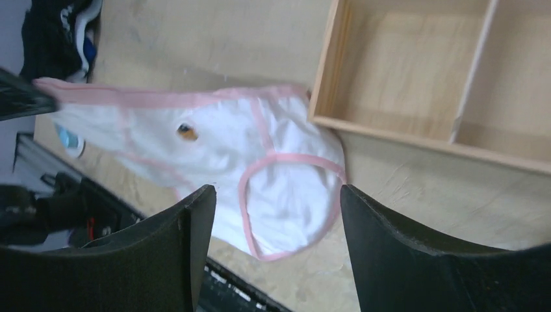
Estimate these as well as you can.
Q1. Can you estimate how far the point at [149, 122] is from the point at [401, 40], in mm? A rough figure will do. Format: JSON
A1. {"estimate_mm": 248}

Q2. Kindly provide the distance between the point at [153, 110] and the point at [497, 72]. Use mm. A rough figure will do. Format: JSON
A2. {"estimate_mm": 301}

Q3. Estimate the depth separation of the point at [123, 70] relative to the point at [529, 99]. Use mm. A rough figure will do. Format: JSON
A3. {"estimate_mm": 234}

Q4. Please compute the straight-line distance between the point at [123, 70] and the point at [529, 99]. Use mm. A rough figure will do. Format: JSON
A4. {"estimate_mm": 507}

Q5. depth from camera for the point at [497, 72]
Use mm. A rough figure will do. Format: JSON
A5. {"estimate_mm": 219}

